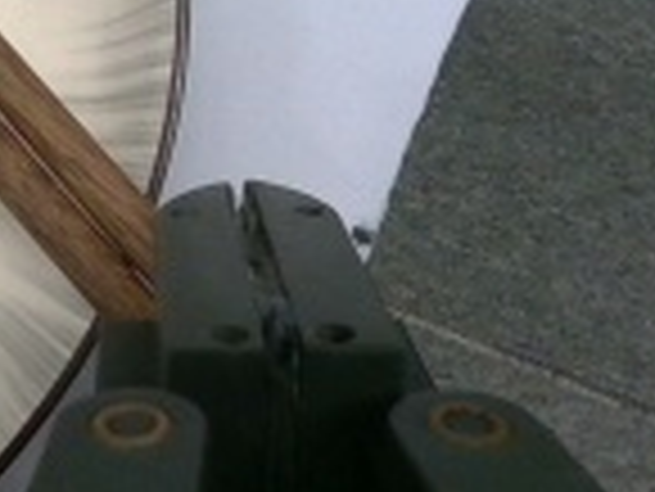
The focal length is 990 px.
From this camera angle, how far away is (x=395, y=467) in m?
0.073

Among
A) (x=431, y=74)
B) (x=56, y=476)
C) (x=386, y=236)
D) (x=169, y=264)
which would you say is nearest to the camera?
(x=56, y=476)

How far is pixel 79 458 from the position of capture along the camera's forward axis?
0.220ft

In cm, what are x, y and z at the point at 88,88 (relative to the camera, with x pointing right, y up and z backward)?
(-3.4, 2.3, -13.6)

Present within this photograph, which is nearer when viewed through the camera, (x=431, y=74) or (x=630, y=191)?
(x=431, y=74)

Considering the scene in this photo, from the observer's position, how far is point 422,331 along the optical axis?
86.4 centimetres

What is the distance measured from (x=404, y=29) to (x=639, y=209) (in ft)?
2.579

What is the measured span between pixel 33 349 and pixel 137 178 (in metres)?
0.032

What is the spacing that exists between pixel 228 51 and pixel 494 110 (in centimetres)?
74.9

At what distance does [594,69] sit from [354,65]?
786mm

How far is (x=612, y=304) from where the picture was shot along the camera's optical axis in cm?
90.1

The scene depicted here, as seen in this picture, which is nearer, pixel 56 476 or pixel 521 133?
pixel 56 476

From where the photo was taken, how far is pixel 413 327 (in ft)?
2.832

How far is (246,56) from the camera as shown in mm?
159

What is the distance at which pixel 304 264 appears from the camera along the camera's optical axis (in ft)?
0.305

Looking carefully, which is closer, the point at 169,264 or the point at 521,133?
the point at 169,264

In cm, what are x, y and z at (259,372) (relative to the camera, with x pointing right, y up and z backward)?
(-0.6, -1.0, -8.0)

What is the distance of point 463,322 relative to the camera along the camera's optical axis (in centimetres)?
87.2

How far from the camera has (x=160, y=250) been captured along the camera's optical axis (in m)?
0.095

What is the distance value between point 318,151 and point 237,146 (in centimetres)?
1.3

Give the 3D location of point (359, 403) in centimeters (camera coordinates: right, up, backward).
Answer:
(0.2, -1.2, -8.0)

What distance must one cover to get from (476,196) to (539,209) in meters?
0.057

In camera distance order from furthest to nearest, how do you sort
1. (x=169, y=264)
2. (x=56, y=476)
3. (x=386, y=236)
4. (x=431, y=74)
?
(x=386, y=236) > (x=431, y=74) > (x=169, y=264) > (x=56, y=476)
